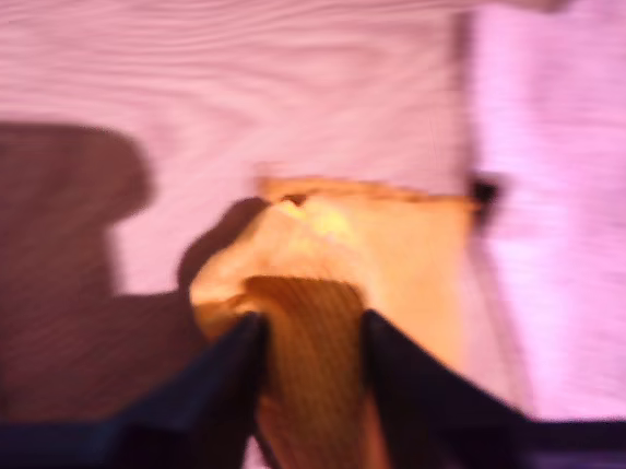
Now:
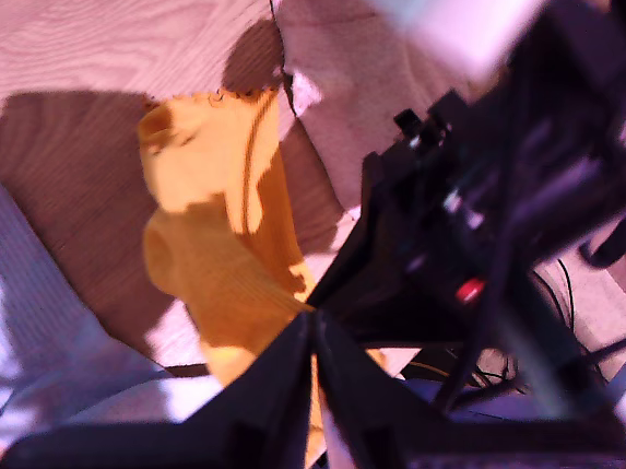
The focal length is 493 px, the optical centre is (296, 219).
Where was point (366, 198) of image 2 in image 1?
moved
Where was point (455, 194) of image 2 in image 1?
out of view
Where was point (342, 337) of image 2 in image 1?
on the gripper
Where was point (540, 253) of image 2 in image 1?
moved
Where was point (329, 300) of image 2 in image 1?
moved
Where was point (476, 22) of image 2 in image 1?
out of view
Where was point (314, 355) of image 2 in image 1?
on the gripper
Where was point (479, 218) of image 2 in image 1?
out of view
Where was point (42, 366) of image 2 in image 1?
out of view
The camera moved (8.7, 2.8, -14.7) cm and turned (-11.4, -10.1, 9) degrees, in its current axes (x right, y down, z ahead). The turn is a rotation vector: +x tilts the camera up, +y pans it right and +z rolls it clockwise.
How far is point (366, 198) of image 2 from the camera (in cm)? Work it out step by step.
In image 1: it moved, so can't triangulate
Depth by eye ≈ 19.7 cm
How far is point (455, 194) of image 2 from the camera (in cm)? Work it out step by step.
In image 1: out of view, so can't triangulate
Depth by eye ≈ 16.5 cm
